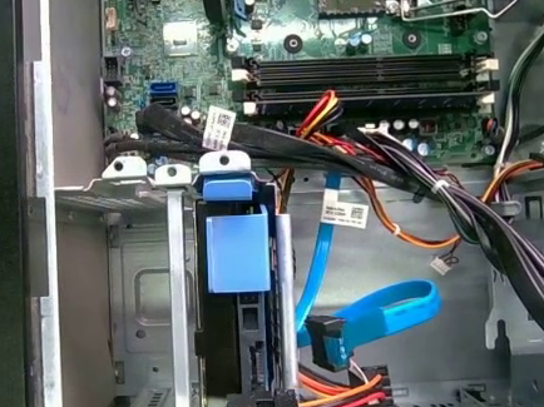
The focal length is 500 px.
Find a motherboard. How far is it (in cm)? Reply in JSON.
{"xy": [336, 16], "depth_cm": 31.2}
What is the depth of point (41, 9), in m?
0.161
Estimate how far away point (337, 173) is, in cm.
26.0
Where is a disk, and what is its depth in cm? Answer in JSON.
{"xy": [238, 254], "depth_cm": 16.9}
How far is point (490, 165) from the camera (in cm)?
31.2
